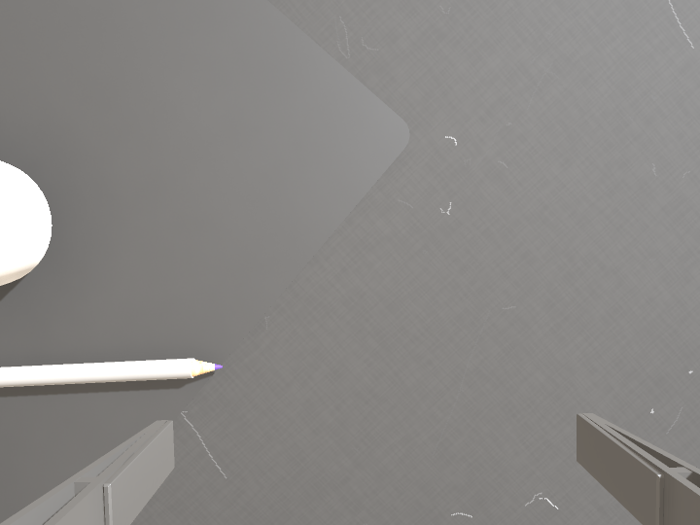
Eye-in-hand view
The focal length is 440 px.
Which way must you shift to be aligned with the pen: left or right?
Options: left | right
left
Approach-axis distance from fingertips to the pen, please.
Options: 9.7 cm | 5.8 cm
9.7 cm
Closer to the jaws, the surface at (192, 252) or is it the surface at (260, 39)?
Options: the surface at (260, 39) | the surface at (192, 252)
the surface at (192, 252)
Straight-line distance, gripper fingertips to the surface at (126, 173)?
Options: 29.3 cm | 17.5 cm
17.5 cm
